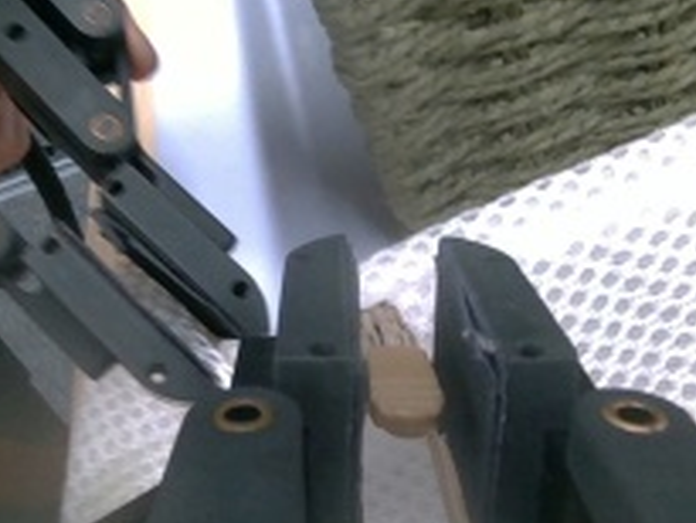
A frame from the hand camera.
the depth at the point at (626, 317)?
5.4 inches.
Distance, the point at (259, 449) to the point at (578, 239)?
4.2 inches.
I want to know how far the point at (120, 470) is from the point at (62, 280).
1.5 inches.
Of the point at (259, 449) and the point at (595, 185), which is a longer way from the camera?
The point at (595, 185).
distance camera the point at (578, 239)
6.0 inches.
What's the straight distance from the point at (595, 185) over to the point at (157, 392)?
4.0 inches.
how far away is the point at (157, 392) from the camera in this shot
4.9 inches.
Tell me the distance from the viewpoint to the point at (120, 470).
5.4 inches.
